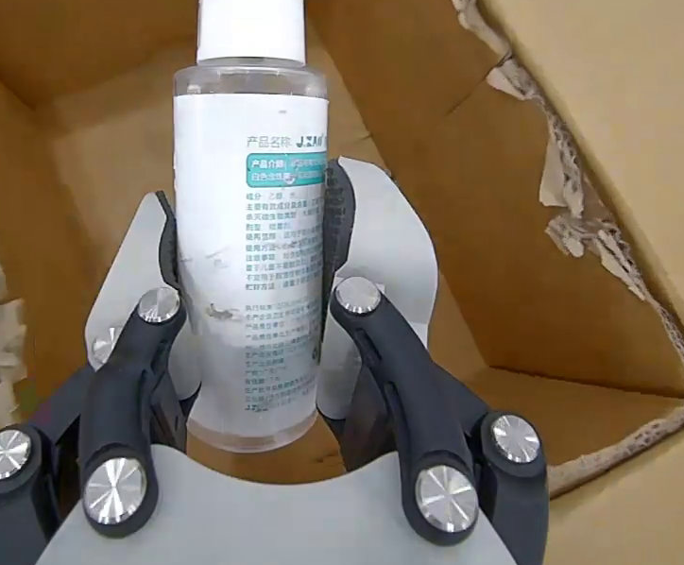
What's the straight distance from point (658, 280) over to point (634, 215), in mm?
24 millimeters.
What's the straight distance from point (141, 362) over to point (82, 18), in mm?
241 millimeters.
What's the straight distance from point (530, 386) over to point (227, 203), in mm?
207 millimeters.
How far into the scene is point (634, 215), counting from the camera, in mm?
173 millimeters.
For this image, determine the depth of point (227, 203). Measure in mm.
99 millimeters.
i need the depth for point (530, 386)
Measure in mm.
253 millimeters.
